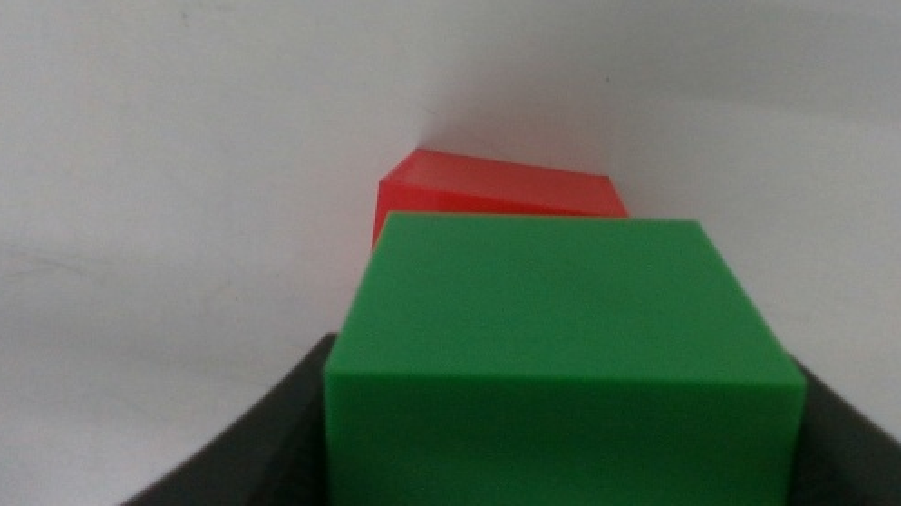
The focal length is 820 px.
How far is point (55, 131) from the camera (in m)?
0.21
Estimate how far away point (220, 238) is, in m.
0.21
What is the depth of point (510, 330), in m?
0.10
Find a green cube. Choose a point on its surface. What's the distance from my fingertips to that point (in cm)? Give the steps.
Where the fingertips would meet: pixel (542, 398), depth ~ 11.9 cm
Green cube: pixel (559, 370), depth ~ 9.4 cm
Forward = object depth - fingertip depth = 9.4 - 11.9 = -2.5 cm
Right of the fingertips ~ 0.0 cm
Down from the fingertips ~ -1.0 cm
Distance = sqrt(forward**2 + right**2 + down**2) = sqrt((-2.5)**2 + 0.0**2 + (-1.0)**2) = 2.7 cm
